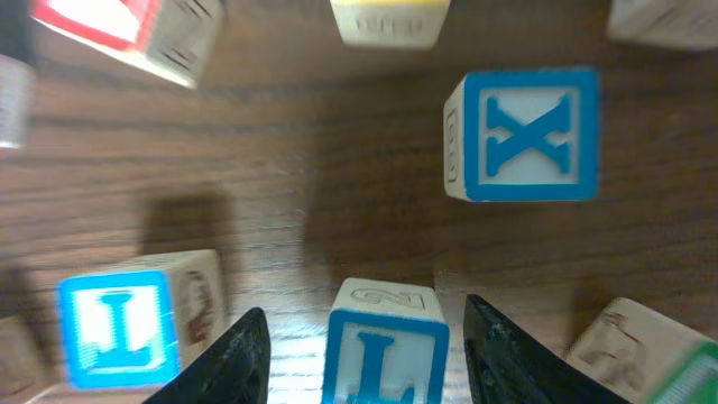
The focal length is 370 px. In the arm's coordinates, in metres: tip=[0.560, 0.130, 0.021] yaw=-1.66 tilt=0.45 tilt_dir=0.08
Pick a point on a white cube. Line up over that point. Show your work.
White cube: pixel (387, 340)
Going straight down, the gripper lands at: (354, 333)
Error right in the picture ≈ 0.009 m
Error up in the picture ≈ 0.001 m
Picture right, in the arm's axes = (cos(yaw), sin(yaw)) = (cos(-1.66), sin(-1.66)) = (-0.089, -0.996)
Picture up, in the arm's axes = (-sin(yaw), cos(yaw)) = (0.996, -0.089)
Move = error right * picture right + error up * picture up = 0.009 * (-0.089, -0.996) + 0.001 * (0.996, -0.089) = (0.000, -0.009) m
Goal = tip + move = (0.560, 0.130) + (0.000, -0.009) = (0.560, 0.121) m
Length of the move = sqrt(0.000^2 + (-0.009)^2) = 0.009 m
Lined up to begin with (within 0.02 m)? 0.009 < 0.02, so yes
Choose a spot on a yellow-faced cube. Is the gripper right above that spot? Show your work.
Yellow-faced cube: pixel (379, 23)
Going straight down, the gripper lands at: (354, 333)
Error right in the picture ≈ 0.007 m
Error up in the picture ≈ 0.084 m
Picture right, in the arm's axes = (cos(yaw), sin(yaw)) = (cos(-1.66), sin(-1.66)) = (-0.089, -0.996)
Picture up, in the arm's axes = (-sin(yaw), cos(yaw)) = (0.996, -0.089)
Move = error right * picture right + error up * picture up = 0.007 * (-0.089, -0.996) + 0.084 * (0.996, -0.089) = (0.083, -0.014) m
Goal = tip + move = (0.560, 0.130) + (0.083, -0.014) = (0.643, 0.116) m
Length of the move = sqrt(0.083^2 + (-0.014)^2) = 0.084 m
Lined up (within 0.02 m)? 0.084 >= 0.02, so no
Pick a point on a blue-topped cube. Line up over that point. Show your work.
Blue-topped cube: pixel (522, 144)
Going straight down, the gripper lands at: (354, 333)
Error right in the picture ≈ 0.040 m
Error up in the picture ≈ 0.049 m
Picture right, in the arm's axes = (cos(yaw), sin(yaw)) = (cos(-1.66), sin(-1.66)) = (-0.089, -0.996)
Picture up, in the arm's axes = (-sin(yaw), cos(yaw)) = (0.996, -0.089)
Move = error right * picture right + error up * picture up = 0.040 * (-0.089, -0.996) + 0.049 * (0.996, -0.089) = (0.045, -0.044) m
Goal = tip + move = (0.560, 0.130) + (0.045, -0.044) = (0.605, 0.086) m
Length of the move = sqrt(0.045^2 + (-0.044)^2) = 0.063 m
Lined up to begin with (within 0.02 m)? 0.063 >= 0.02, so no
